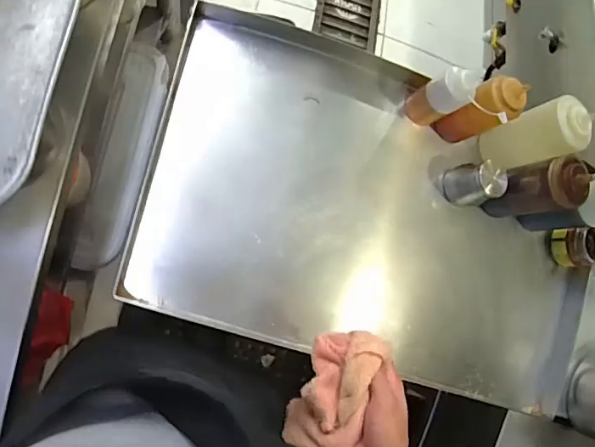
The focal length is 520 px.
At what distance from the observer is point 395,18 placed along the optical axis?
1.62m

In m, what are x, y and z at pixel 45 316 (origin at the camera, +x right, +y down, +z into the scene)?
(-0.377, 0.140, 0.712)

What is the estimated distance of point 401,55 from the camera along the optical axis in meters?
1.59

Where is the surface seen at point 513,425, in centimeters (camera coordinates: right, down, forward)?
(37.2, 29.5, 74.9)

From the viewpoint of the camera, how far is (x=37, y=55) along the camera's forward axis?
425mm

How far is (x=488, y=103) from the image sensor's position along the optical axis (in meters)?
0.62

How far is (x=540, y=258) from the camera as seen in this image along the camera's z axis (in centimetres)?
80.2

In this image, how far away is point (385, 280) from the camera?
0.73 meters

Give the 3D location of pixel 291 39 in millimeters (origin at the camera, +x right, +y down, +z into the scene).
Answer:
(6, -256, 707)

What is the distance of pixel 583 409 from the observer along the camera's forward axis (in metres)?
0.71

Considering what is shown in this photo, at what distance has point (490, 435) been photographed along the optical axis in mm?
745

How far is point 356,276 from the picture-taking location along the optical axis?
718 mm
